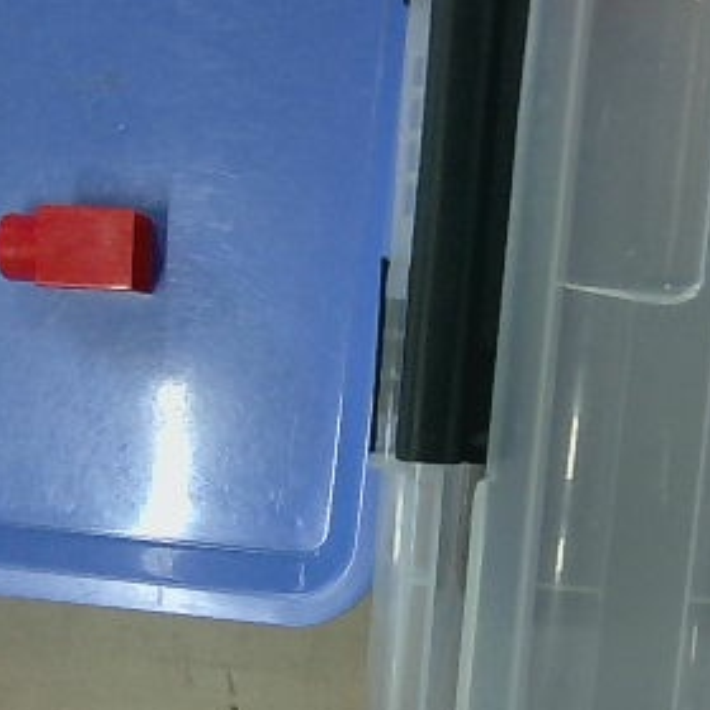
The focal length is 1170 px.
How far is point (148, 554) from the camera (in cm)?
49.7
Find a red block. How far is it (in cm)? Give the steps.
Pixel: (77, 247)
Opposite edges: (74, 206), (74, 290)
Size in the image = 290 - 206 = 84 px
True size: about 3.3 cm
Distance from the camera = focal length * true size / size in the image = 1170 * 3.3 / 84 = 46.0 cm
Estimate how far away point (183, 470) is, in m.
0.495
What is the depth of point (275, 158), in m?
0.482
